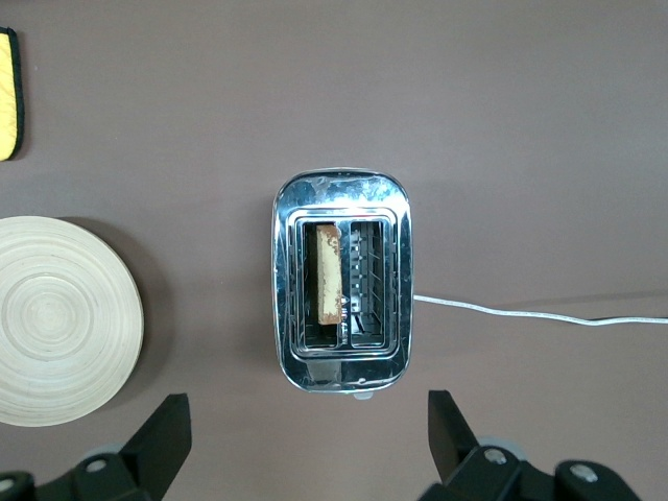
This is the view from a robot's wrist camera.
1. Tell me the distance from the camera to the toast near (330, 272). Answer in a sentence.
From where the picture was taken, the toast near (330, 272) is about 45.3 cm away.
2. Say the depth of the toaster near (341, 370). Answer in a sentence.
The camera sees the toaster near (341, 370) at a depth of 45.3 cm.
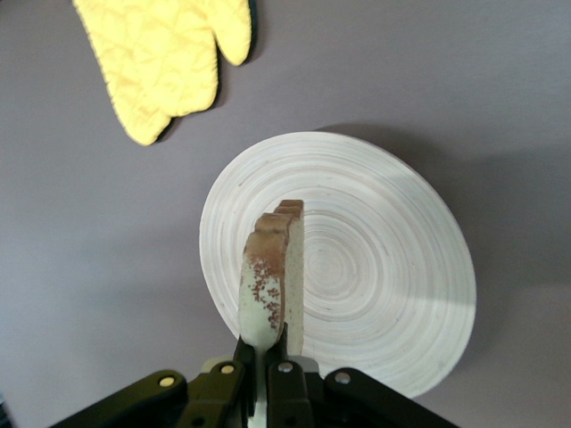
3. Tell me the distance from the camera to the plate near (375, 267). Answer in a sentence.
From where the picture was taken, the plate near (375, 267) is about 34.1 cm away.
4. Say the depth of the point at (201, 203). Answer in a sentence.
The camera sees the point at (201, 203) at a depth of 45.6 cm.
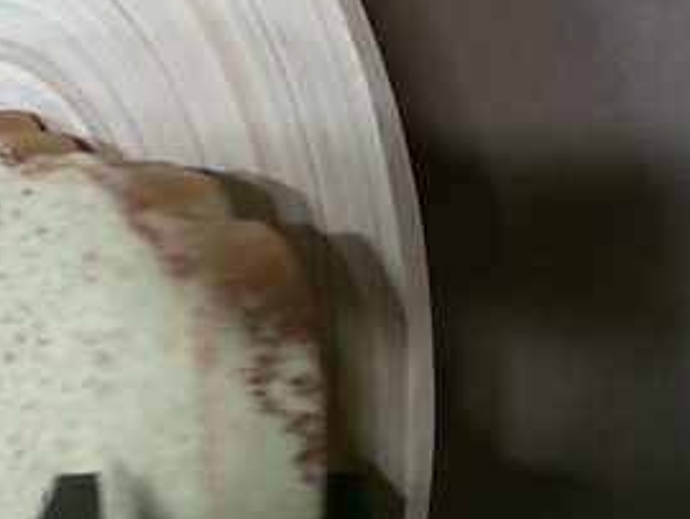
5. Tell me the distance from the camera to the toast near (126, 346). Answer in a sentence.
From where the picture was taken, the toast near (126, 346) is about 15.9 cm away.
6. Say the depth of the point at (192, 308). Answer in a sentence.
The camera sees the point at (192, 308) at a depth of 14.8 cm.
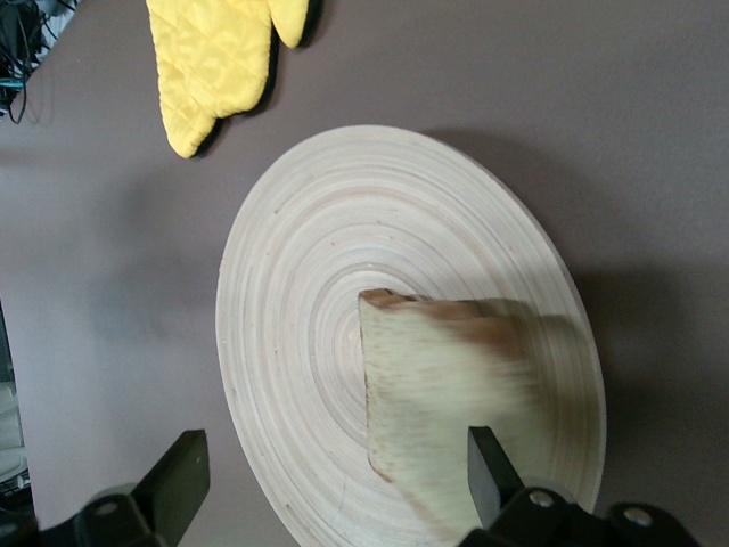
7. Tell me the distance from the camera to the plate near (296, 296). Answer in a sentence.
From where the picture was taken, the plate near (296, 296) is about 34.3 cm away.
8. Say the depth of the point at (333, 377). Answer in a sentence.
The camera sees the point at (333, 377) at a depth of 33.1 cm.
